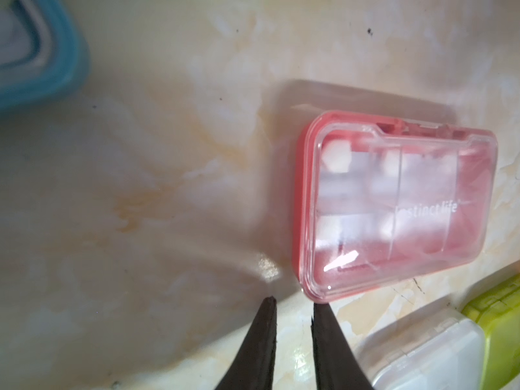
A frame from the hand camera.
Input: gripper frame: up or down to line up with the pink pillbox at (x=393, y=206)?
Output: up
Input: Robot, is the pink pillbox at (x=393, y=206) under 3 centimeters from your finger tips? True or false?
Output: false
